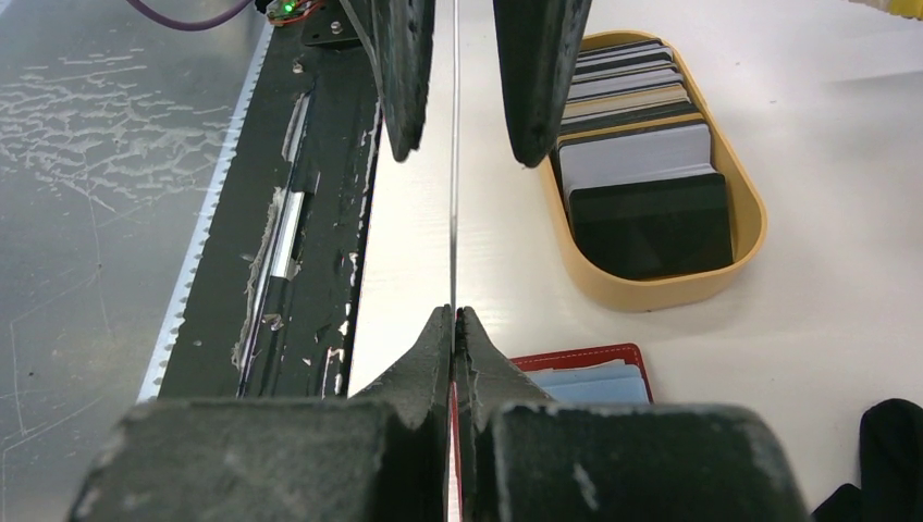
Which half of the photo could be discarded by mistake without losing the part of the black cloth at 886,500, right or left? left
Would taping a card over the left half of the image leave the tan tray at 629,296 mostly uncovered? yes
